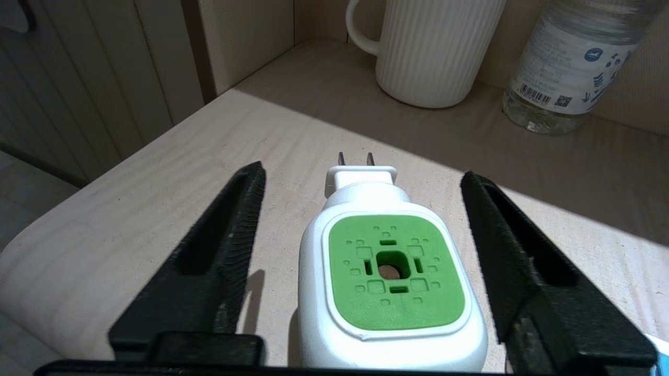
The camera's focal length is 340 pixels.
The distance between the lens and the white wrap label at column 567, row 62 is 9.6 in.
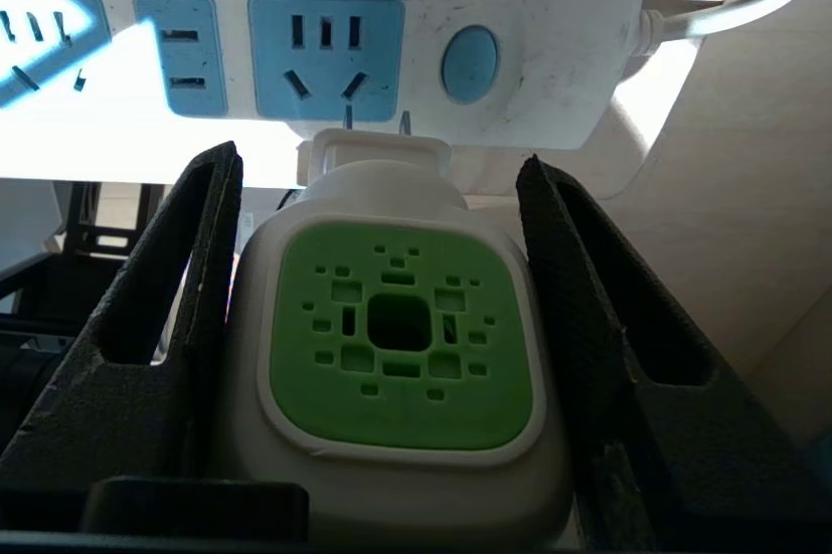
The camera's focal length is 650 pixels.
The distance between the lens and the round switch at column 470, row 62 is 6.0 in.
